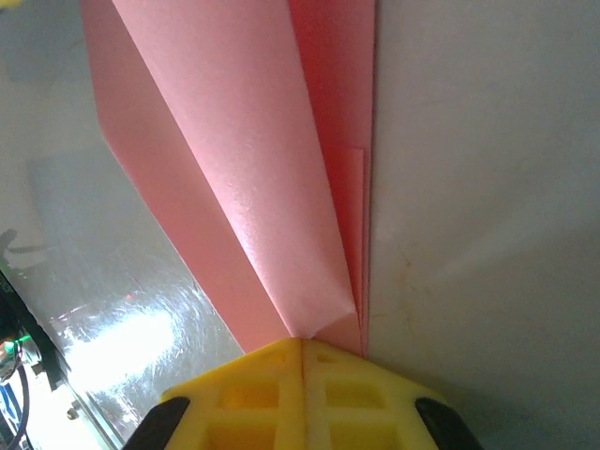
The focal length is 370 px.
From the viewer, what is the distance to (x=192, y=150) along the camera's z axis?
3.69 inches

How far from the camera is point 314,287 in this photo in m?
0.081

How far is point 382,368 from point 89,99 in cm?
12.6

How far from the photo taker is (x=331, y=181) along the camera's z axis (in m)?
0.069

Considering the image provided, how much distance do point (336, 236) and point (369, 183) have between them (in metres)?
0.013

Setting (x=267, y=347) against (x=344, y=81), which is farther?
(x=267, y=347)

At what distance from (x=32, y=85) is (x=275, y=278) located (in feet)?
0.484

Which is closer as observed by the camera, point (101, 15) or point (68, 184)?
point (101, 15)

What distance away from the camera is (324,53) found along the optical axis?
0.061 m

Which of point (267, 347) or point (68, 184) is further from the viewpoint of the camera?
point (68, 184)

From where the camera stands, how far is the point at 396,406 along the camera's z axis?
0.062 metres

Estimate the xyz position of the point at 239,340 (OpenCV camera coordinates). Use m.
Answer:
(-0.018, 0.036, 0.113)

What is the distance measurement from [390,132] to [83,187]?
142 mm

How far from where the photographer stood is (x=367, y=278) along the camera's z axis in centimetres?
7.4

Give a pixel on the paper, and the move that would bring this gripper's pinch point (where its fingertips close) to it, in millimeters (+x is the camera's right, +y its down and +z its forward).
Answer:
[253,178], offset (-11, -44, -13)

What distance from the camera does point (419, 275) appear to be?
0.067 m

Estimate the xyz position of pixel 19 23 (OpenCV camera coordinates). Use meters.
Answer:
(-0.110, -0.079, 0.144)

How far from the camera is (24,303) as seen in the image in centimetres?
33.5
